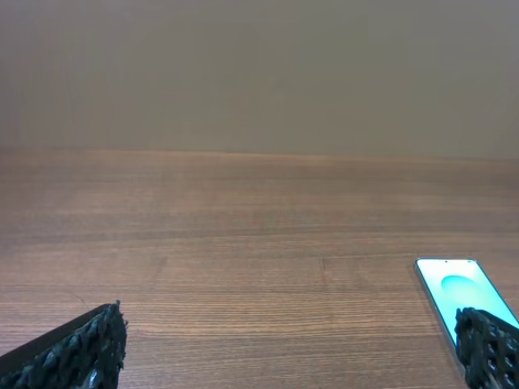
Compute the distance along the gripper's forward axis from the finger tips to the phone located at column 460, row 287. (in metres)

about 0.210 m

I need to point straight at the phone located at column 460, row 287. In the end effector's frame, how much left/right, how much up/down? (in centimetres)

right 16.1 cm; down 16.3 cm

